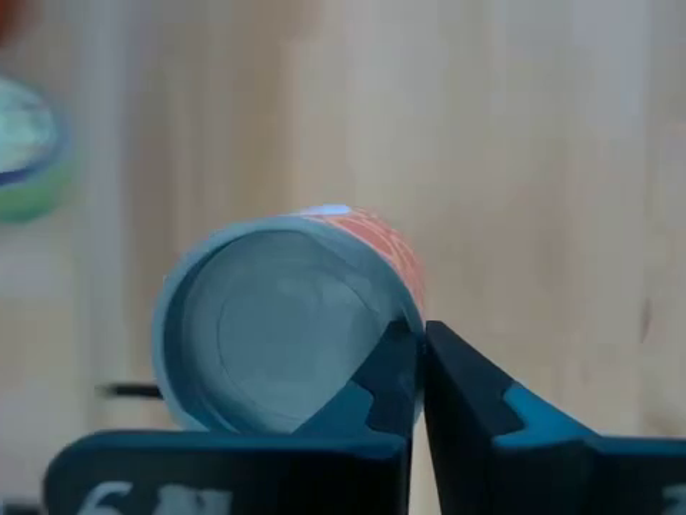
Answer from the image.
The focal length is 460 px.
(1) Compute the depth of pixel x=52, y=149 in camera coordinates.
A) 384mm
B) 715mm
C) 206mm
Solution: C) 206mm
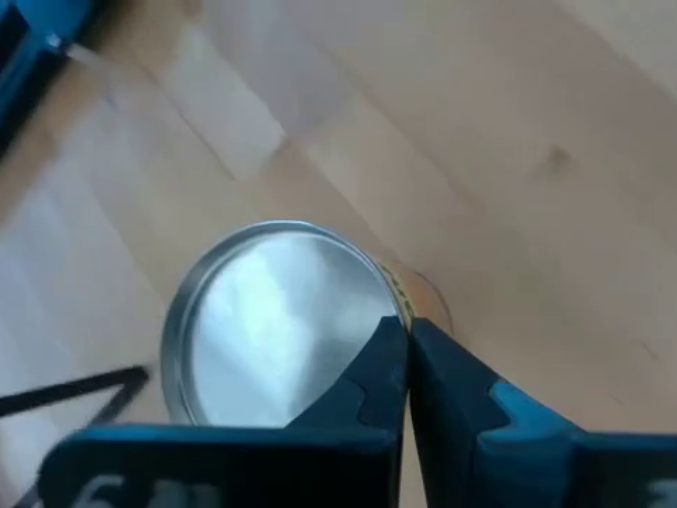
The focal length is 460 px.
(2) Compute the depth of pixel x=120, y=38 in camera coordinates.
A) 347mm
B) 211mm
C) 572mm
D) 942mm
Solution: A) 347mm
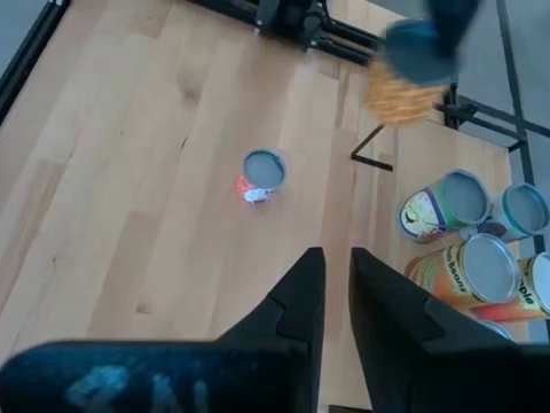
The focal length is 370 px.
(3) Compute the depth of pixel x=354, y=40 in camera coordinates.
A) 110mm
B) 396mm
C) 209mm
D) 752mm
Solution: D) 752mm
